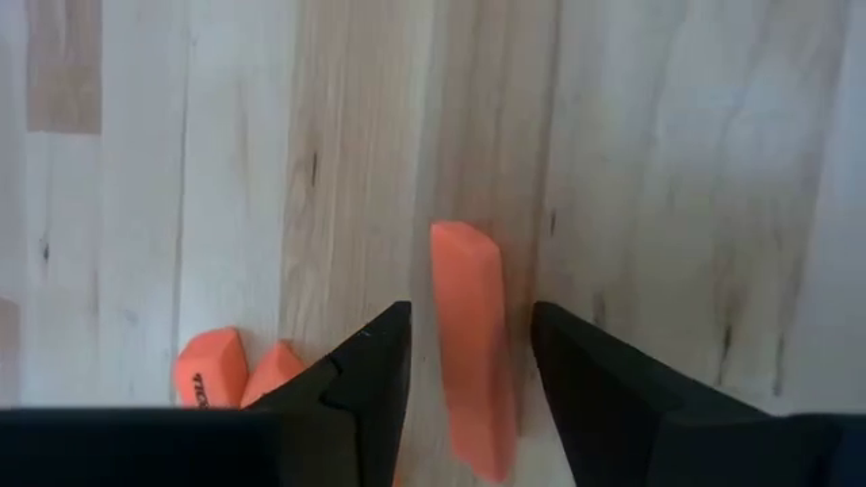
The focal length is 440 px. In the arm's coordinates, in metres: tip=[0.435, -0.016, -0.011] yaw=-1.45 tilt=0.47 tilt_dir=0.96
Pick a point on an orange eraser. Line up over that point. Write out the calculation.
Orange eraser: at (464, 252)
Going straight down, the gripper lands at: (474, 318)
Gap right in the image ≈ 0.002 m
Gap up in the image ≈ 0.017 m
Image right, in the arm's axes = (cos(yaw), sin(yaw)) = (cos(-1.45), sin(-1.45)) = (0.121, -0.993)
Image up, in the arm's axes = (-sin(yaw), cos(yaw)) = (0.993, 0.121)
Move = gap right · image right + gap up · image up = 0.002 · (0.121, -0.993) + 0.017 · (0.993, 0.121) = (0.017, 0.000) m
New position = tip + move = (0.435, -0.016) + (0.017, 0.000) = (0.452, -0.016) m
Length of the move = √(0.017² + 0.000²) = 0.017 m
Already lined up (within 0.02 m)? 0.017 < 0.02, so yes
